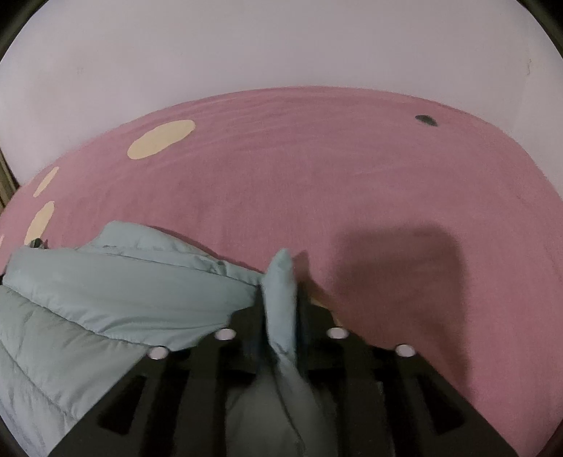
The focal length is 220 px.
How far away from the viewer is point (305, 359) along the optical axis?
0.067m

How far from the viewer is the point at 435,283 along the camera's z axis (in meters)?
0.098

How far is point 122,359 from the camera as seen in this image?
80mm

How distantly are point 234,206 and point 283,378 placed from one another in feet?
0.359

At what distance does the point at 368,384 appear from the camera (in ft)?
0.158

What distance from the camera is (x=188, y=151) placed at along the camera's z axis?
204 mm

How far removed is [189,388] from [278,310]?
49 mm

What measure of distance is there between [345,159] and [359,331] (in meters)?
0.135

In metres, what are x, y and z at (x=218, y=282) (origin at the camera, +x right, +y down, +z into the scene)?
(-0.032, 0.027, 0.107)

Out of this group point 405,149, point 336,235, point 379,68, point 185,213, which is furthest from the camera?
point 379,68

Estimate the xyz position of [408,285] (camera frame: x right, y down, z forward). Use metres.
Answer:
(0.066, 0.029, 0.100)

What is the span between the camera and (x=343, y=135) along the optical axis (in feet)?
0.651

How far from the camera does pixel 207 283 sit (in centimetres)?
10.7

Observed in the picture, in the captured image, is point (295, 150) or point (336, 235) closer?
point (336, 235)

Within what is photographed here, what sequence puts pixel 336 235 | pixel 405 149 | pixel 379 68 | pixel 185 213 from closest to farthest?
1. pixel 336 235
2. pixel 185 213
3. pixel 405 149
4. pixel 379 68

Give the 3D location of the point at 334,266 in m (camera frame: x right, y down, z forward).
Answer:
(0.028, 0.020, 0.112)

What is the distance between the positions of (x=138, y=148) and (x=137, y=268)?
8.05 inches

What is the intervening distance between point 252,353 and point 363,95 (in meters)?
0.357

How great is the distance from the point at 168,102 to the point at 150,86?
5.9 cm

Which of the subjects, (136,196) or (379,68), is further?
(379,68)

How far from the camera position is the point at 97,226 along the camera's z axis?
15.1 centimetres

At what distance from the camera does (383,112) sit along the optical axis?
0.238 m

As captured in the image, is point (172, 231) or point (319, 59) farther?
point (319, 59)
